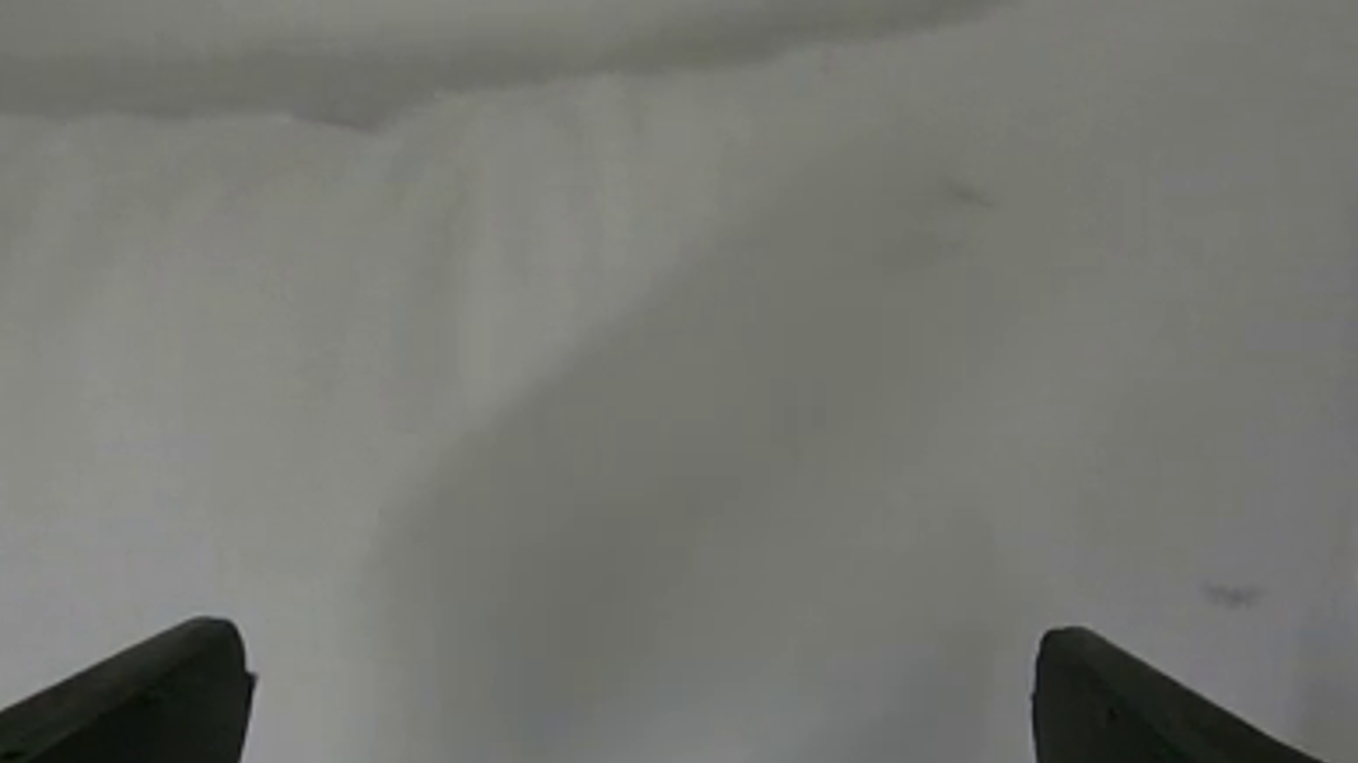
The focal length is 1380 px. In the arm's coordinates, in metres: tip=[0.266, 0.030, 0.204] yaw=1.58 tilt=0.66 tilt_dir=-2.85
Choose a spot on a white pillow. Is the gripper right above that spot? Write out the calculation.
White pillow: at (645, 453)
Spot straight below the gripper: (838, 373)
Gap right in the image ≈ -0.014 m
Gap up in the image ≈ 0.009 m, ignoring height (the point only appears below the landing spot because of the viewpoint)
Image right, in the arm's axes = (cos(yaw), sin(yaw)) = (cos(1.58), sin(1.58)) = (-0.009, 1.000)
Image up, in the arm's axes = (-sin(yaw), cos(yaw)) = (-1.000, -0.009)
Move = gap right × image right + gap up × image up = -0.014 × (-0.009, 1.000) + 0.009 × (-1.000, -0.009) = (-0.009, -0.014) m
Goal = tip + move = (0.266, 0.030) + (-0.009, -0.014) = (0.257, 0.016) m
Length of the move = √((-0.009)² + (-0.014)²) = 0.017 m
Lined up (within 0.02 m)? 0.017 < 0.02, so yes
